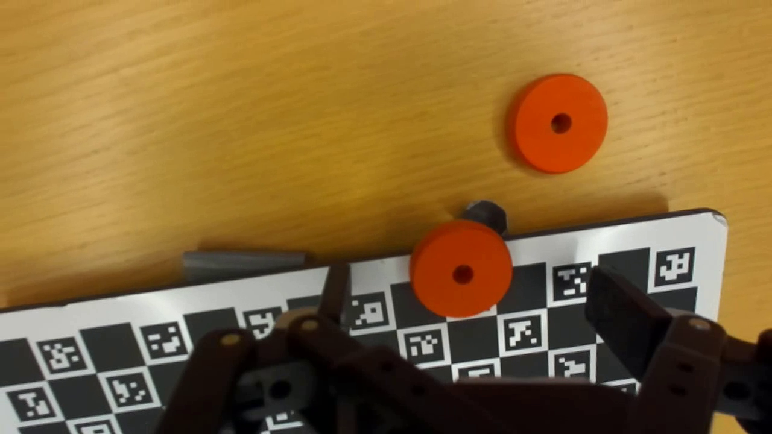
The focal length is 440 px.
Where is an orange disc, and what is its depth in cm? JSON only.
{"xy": [558, 115], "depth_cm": 17.0}
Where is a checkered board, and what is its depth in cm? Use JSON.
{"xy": [94, 353], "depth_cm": 17.3}
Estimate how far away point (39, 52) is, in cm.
16.3
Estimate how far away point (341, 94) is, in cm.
17.1
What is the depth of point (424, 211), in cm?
18.4
